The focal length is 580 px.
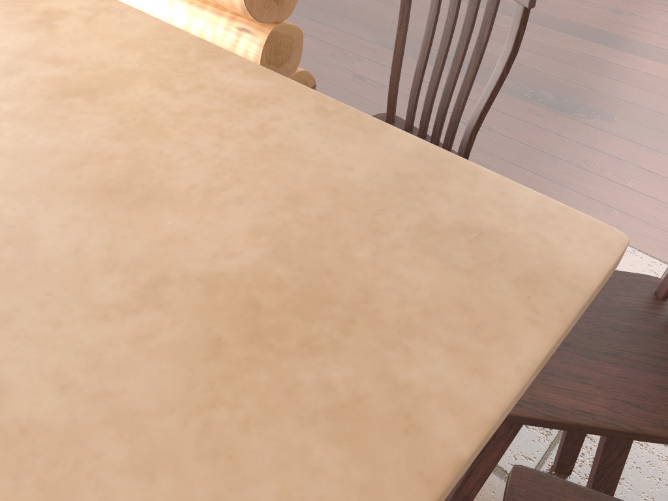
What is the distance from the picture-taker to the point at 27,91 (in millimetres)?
1028

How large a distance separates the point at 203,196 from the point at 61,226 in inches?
7.5

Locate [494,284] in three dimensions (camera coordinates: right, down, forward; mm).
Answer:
(192, 41, 695)

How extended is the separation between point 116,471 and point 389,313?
0.32m

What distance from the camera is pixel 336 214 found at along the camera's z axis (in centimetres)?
79

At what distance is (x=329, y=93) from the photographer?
11.2ft

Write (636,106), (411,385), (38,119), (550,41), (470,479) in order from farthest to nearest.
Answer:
1. (550,41)
2. (636,106)
3. (470,479)
4. (38,119)
5. (411,385)

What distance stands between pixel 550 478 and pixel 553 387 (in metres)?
0.17

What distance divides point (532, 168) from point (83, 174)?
247cm

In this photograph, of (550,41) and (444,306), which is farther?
(550,41)

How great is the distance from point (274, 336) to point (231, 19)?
9.53ft

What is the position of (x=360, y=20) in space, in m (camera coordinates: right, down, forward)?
(0.19, -1.64, 4.13)

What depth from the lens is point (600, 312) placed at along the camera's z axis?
117cm

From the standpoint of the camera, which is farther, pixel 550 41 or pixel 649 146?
pixel 550 41

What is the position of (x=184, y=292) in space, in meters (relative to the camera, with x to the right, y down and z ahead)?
(-0.18, 0.05, 0.69)

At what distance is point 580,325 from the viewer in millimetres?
1148

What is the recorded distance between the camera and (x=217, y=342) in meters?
0.64

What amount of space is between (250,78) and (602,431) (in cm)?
88

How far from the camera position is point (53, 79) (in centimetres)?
106

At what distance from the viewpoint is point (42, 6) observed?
1.29 metres

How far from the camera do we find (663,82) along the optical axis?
136 inches

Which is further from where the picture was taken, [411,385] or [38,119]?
[38,119]

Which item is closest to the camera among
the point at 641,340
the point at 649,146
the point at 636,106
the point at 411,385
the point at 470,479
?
the point at 411,385
